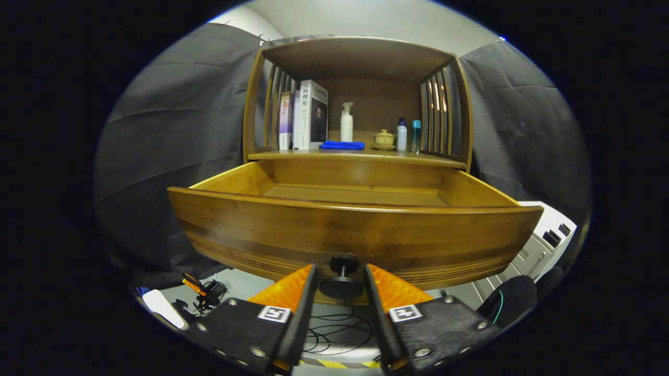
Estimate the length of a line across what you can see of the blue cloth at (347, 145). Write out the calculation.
True span ≈ 13.7 cm
Edge pixels: (322, 144), (364, 146)
Span in the image = √((364 − 322)² + (146 − 144)²) = 42 px
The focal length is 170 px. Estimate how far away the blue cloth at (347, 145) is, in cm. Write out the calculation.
Depth = focal length × true span ÷ span in the image = 170 × 13.7 ÷ 42 = 55.5 cm
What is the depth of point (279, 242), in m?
0.170
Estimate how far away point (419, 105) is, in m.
0.579
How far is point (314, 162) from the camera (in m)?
0.450
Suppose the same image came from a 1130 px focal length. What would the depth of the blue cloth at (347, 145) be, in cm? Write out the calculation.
Depth = focal length × true span ÷ span in the image = 1130 × 13.7 ÷ 42 = 368.6 cm
